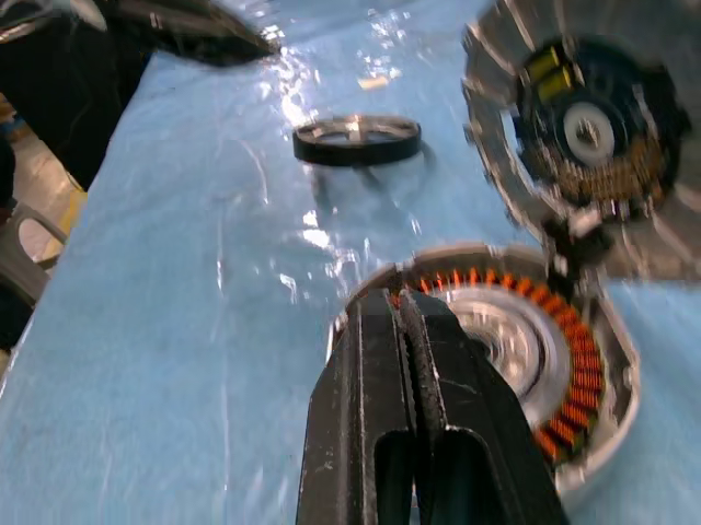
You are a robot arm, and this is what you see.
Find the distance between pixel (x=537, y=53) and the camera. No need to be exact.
12 cm.
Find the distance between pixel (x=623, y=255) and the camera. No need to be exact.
12 cm.
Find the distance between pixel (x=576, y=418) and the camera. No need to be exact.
12 cm.
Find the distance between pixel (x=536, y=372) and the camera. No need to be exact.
13 cm.
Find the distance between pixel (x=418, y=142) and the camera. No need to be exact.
27 cm.
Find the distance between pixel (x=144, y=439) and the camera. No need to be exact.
17 cm.
